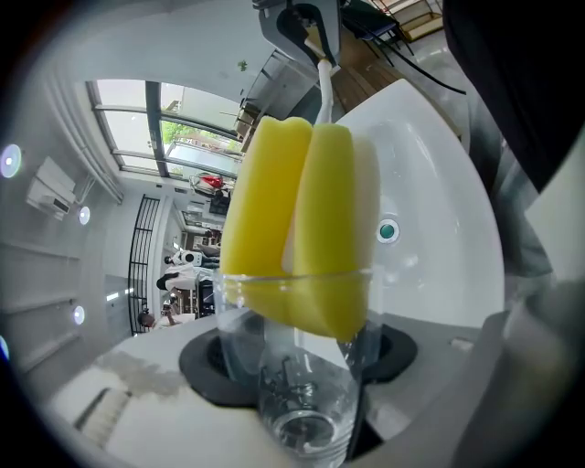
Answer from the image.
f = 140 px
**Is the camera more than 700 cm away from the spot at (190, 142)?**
No.

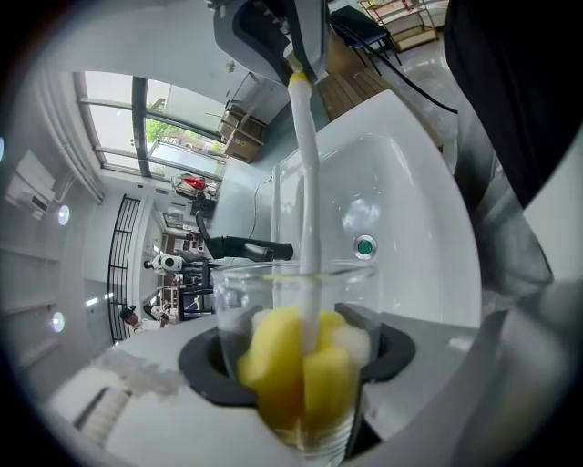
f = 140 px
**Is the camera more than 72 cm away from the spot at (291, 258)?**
No.

